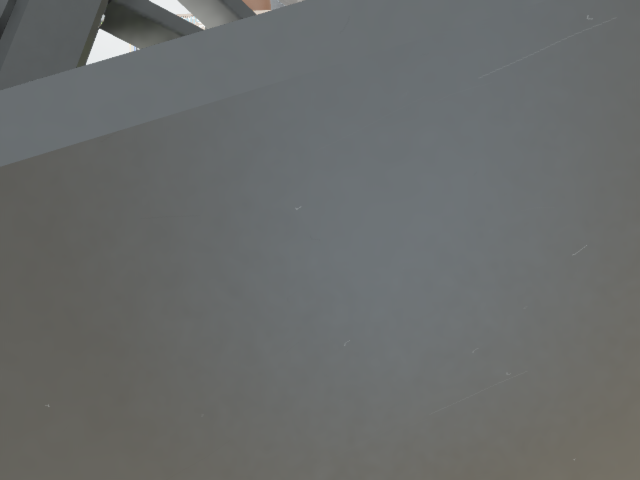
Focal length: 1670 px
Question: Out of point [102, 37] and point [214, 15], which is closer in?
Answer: Point [214, 15].

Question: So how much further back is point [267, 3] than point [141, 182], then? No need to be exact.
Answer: ~64cm.

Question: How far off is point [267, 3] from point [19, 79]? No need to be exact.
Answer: ~53cm.

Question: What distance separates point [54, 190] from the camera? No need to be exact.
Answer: ~38cm.

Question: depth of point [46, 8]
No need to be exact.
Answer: ~52cm.

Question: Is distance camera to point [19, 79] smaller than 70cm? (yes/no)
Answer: Yes.

